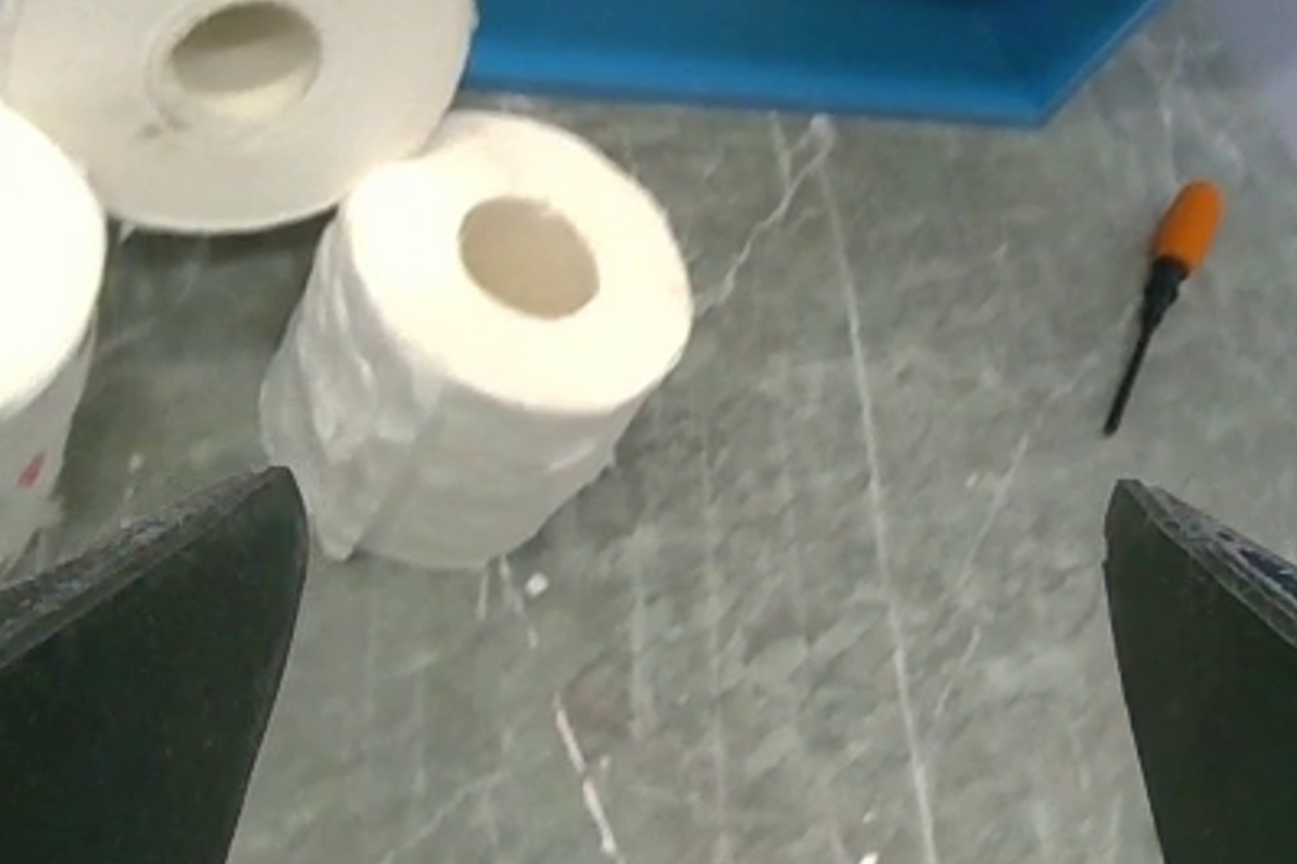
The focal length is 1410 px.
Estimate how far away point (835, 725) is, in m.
0.488
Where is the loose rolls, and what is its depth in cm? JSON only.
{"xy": [487, 334], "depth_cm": 37.5}
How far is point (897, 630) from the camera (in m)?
0.523
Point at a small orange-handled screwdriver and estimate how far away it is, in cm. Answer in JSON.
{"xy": [1161, 285], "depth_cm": 70.6}
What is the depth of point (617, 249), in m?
0.414
